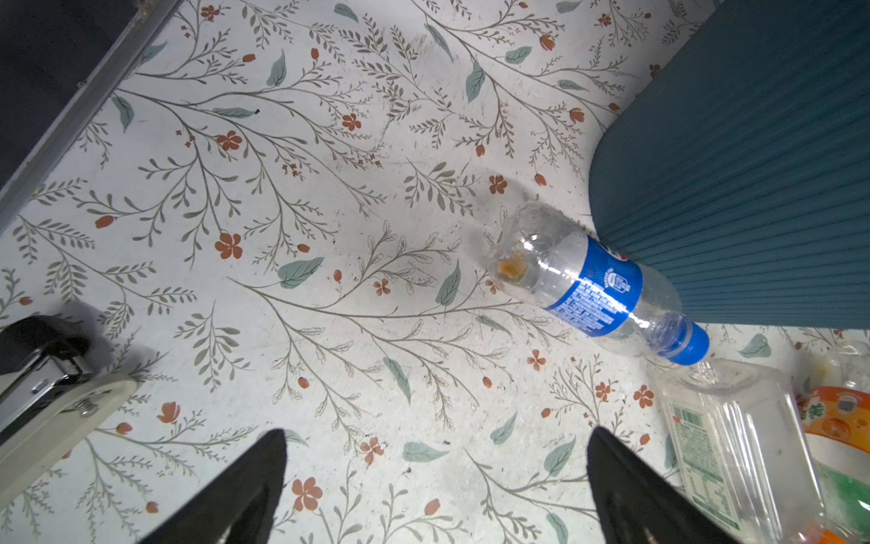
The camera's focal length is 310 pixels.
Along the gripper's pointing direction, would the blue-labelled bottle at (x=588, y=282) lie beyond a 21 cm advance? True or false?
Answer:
false
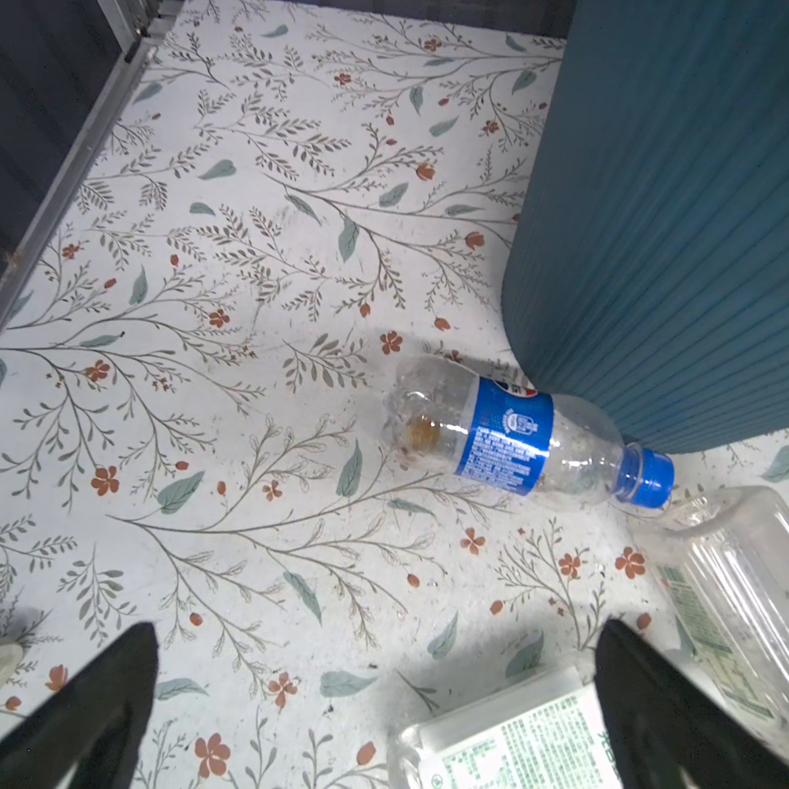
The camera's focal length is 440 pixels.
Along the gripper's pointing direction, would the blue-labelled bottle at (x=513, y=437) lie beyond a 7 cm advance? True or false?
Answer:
true
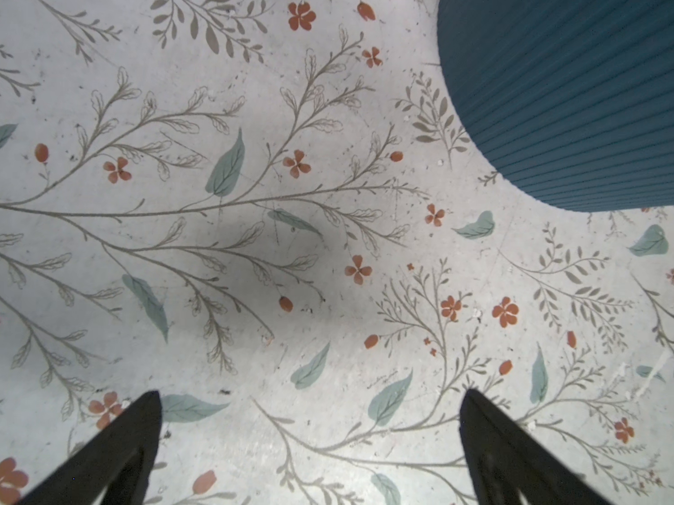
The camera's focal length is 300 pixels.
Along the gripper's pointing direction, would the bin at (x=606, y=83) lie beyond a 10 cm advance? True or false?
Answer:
false
